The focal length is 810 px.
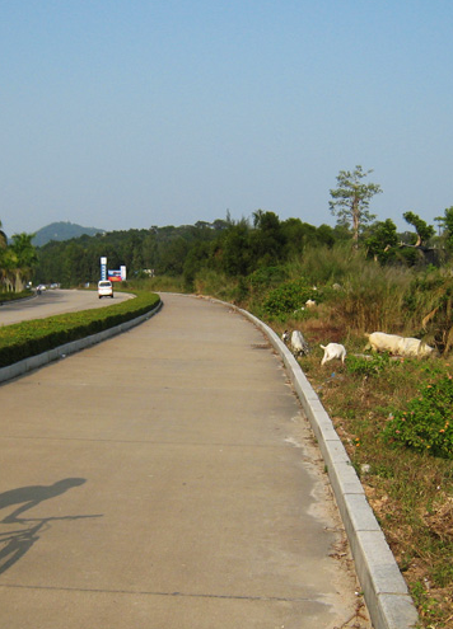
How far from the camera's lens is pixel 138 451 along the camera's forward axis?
7.76 metres

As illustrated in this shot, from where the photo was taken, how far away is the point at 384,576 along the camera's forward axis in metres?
4.10

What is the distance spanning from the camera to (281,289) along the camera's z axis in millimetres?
26077

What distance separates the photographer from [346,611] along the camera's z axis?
13.9 feet

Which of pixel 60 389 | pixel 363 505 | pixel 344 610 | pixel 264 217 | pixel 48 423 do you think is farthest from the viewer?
pixel 264 217

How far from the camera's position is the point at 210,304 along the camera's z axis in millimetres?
46566

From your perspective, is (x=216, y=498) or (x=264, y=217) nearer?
(x=216, y=498)

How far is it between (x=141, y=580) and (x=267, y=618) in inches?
32.7

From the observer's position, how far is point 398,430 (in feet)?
22.7

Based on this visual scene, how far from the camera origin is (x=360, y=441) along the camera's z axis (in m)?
7.46

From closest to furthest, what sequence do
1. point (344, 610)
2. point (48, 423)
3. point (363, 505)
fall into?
point (344, 610) < point (363, 505) < point (48, 423)

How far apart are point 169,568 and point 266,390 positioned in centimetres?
756

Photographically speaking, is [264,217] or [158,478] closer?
[158,478]

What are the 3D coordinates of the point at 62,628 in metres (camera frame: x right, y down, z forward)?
(-0.81, 1.56, 3.92)

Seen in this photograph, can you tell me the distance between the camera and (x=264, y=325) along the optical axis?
24.6 meters

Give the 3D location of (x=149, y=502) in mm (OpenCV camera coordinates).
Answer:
(-584, 1430, 6080)

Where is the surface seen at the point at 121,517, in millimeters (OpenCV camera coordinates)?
(-747, 1449, 5685)

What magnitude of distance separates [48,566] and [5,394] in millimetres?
6654

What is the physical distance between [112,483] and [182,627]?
2708 mm

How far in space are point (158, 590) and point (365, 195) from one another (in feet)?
244

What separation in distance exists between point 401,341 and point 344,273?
11.5 metres

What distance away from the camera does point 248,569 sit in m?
4.78

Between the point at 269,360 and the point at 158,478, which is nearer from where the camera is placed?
the point at 158,478
